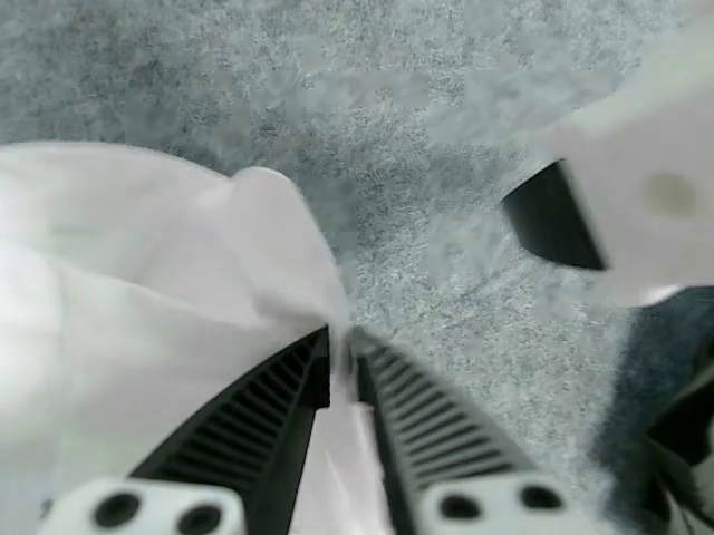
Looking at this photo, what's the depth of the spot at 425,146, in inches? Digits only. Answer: 7.4
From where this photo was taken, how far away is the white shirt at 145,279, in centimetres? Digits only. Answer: 15.5
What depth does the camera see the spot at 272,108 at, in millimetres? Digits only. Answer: 174
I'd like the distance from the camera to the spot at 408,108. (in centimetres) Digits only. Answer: 18.9
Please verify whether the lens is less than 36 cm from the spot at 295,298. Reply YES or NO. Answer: YES
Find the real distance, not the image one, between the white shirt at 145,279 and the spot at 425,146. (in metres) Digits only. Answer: 0.108
